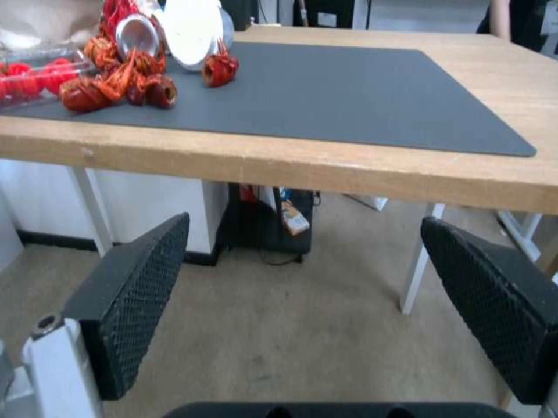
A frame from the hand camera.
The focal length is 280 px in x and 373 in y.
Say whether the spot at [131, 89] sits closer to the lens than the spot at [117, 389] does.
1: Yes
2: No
2
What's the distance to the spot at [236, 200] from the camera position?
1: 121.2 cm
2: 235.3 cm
1
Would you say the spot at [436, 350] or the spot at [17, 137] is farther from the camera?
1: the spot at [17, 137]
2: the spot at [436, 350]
2
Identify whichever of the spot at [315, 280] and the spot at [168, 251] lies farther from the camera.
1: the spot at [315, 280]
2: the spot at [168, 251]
1
